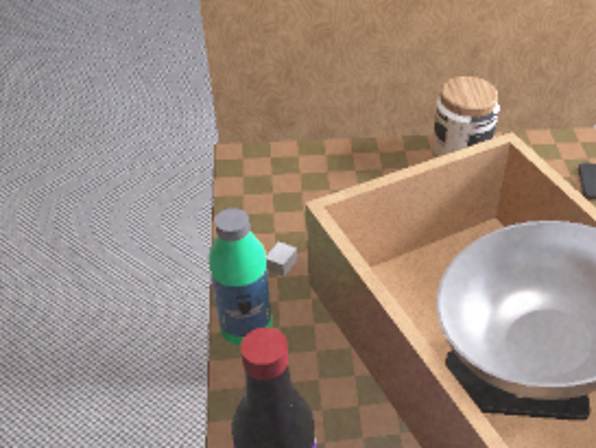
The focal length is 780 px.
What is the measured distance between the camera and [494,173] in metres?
0.872

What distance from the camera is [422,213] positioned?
85.8 centimetres

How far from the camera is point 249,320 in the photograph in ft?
2.575

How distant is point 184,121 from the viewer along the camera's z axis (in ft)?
7.937

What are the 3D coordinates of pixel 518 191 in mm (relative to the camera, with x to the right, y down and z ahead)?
(251, -38, 864)

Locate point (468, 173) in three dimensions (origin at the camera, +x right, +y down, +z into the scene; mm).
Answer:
(189, -56, 850)

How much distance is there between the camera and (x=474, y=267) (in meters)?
0.727

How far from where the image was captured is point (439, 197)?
0.855 metres

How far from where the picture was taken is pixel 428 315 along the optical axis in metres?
0.822

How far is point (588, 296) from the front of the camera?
0.708m

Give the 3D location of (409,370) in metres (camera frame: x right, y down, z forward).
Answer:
(0.097, 0.129, 0.675)

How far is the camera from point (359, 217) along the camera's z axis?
0.815m
